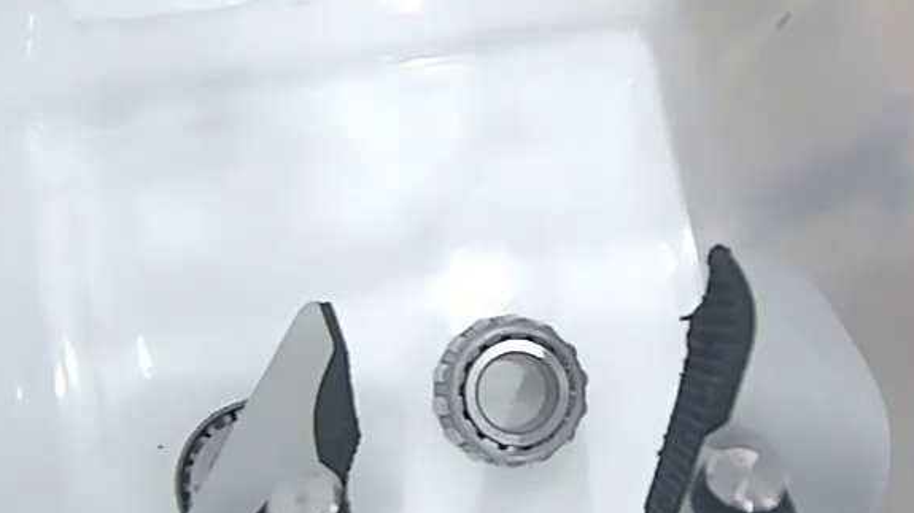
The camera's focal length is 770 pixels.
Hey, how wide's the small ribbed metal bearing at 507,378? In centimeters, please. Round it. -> 4
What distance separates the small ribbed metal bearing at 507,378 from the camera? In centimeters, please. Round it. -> 19
